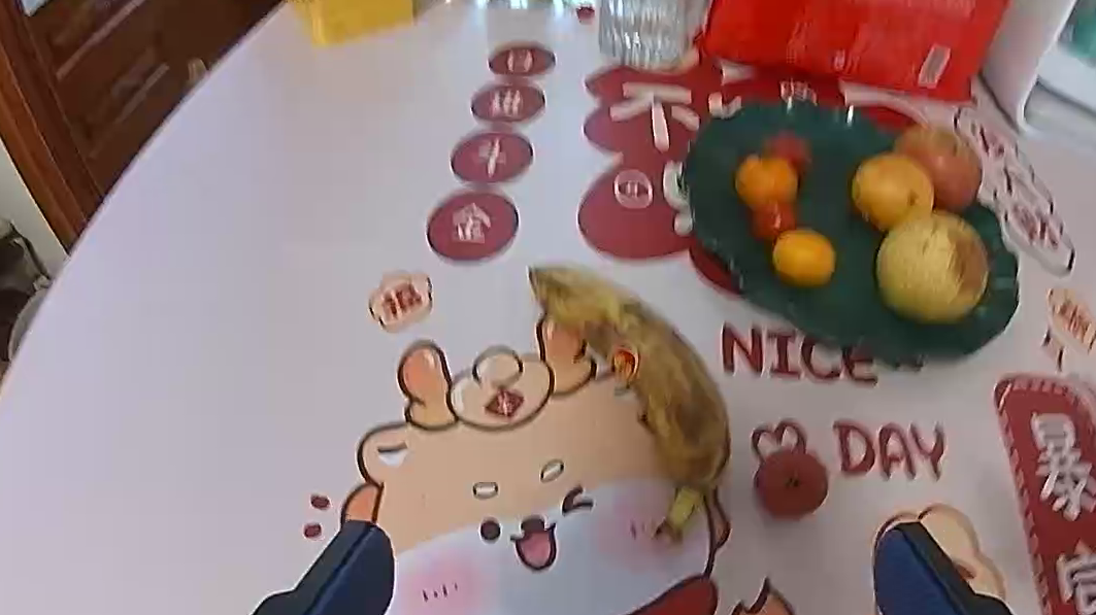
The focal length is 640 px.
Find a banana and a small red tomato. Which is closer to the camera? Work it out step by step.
Banana: at (684, 408), depth ≈ 28.3 cm
Small red tomato: at (770, 217), depth ≈ 37.2 cm
Compare the depths: 28.3 < 37.2
Answer: banana
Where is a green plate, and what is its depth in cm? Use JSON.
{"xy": [844, 311], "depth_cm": 35.9}
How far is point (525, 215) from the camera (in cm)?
38.3
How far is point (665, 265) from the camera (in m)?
0.371
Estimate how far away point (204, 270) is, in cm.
33.2
